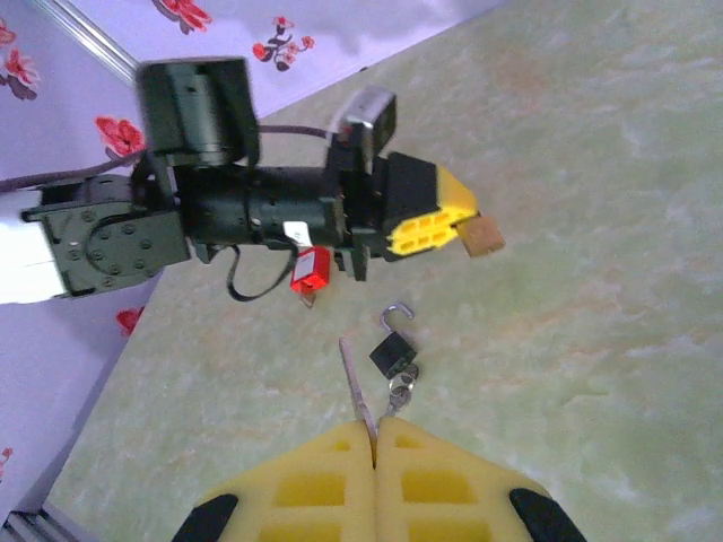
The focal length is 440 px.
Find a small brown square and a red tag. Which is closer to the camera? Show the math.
Small brown square: at (485, 236), depth ≈ 29.1 cm
Red tag: at (307, 272), depth ≈ 47.0 cm
Comparison: 29.1 < 47.0
Closer: small brown square
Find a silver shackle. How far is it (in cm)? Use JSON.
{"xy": [383, 317], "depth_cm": 40.0}
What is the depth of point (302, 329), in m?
0.462
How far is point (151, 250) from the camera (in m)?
0.269
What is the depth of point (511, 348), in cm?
31.4
